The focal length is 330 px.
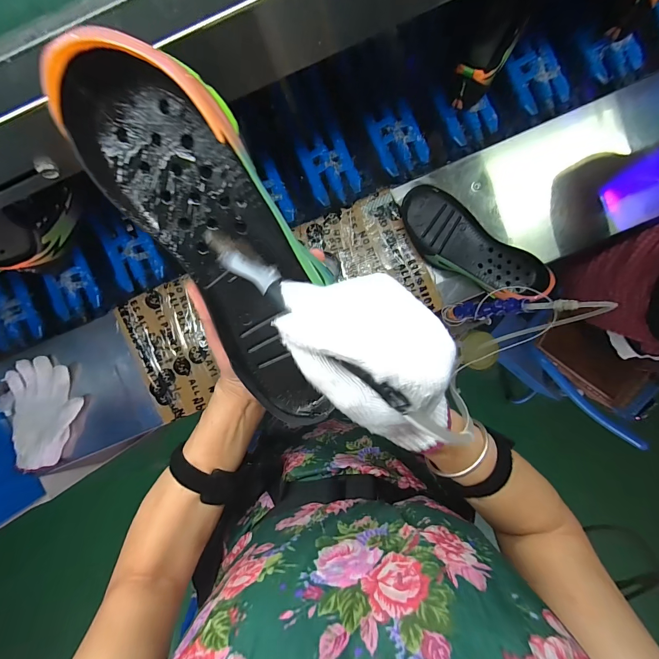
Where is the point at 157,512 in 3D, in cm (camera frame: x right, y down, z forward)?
(-16.5, 17.5, 31.5)

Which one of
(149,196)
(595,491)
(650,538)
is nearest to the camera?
(149,196)

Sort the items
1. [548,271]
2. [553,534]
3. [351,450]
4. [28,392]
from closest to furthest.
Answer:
[553,534]
[351,450]
[548,271]
[28,392]

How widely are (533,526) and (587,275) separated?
68.1 cm

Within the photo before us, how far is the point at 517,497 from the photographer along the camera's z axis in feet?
1.000

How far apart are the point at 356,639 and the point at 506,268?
22.62 inches

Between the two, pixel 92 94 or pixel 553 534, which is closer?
pixel 92 94

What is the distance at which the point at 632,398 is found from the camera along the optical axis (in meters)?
0.919

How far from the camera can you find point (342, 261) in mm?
603

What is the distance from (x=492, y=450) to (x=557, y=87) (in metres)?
0.708

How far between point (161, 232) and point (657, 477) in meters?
1.354

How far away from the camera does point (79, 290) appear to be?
25.67 inches

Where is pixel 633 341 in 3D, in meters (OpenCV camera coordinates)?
(0.623, 0.024, 0.674)

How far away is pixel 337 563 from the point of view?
21.2 cm

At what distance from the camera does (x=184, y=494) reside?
0.316 m

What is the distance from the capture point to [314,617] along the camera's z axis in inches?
7.02

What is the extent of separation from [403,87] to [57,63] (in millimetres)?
639

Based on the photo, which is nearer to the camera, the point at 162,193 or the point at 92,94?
the point at 92,94

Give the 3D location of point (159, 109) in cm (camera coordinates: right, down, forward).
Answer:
(-10.0, -13.0, 19.3)

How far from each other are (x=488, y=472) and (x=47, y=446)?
730 mm

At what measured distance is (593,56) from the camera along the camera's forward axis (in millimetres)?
617

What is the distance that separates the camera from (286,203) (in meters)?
0.637

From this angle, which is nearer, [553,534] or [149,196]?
[149,196]
